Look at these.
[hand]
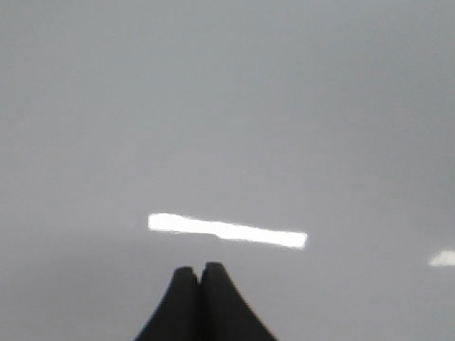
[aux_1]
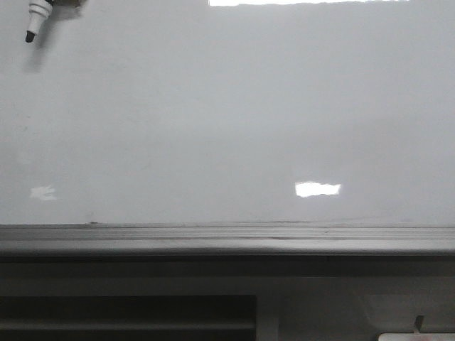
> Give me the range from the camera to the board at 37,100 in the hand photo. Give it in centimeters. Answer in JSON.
{"result_cm": 20.2}
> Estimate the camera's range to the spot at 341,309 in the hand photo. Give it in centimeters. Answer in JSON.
{"result_cm": 20.3}
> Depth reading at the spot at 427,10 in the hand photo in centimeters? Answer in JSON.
{"result_cm": 20.7}
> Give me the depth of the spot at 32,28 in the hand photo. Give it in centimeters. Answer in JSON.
{"result_cm": 20.6}
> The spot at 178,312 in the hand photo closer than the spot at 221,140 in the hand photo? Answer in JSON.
{"result": true}
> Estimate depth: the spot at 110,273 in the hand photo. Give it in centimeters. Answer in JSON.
{"result_cm": 20.1}
